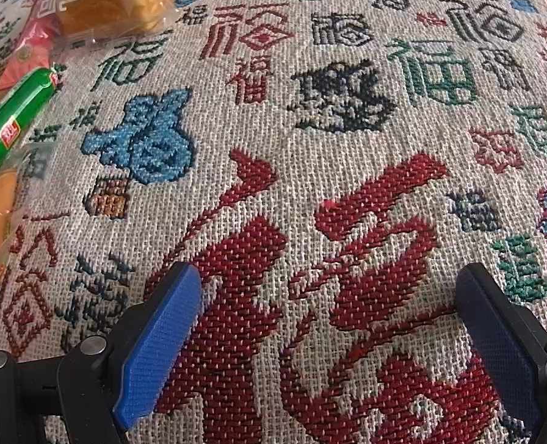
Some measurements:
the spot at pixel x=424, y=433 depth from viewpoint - 92 millimetres
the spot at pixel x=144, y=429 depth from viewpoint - 102 millimetres
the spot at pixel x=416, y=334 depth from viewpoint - 108 millimetres
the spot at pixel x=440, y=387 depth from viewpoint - 98 millimetres
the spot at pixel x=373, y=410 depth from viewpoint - 98 millimetres
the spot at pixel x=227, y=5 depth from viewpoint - 218 millimetres
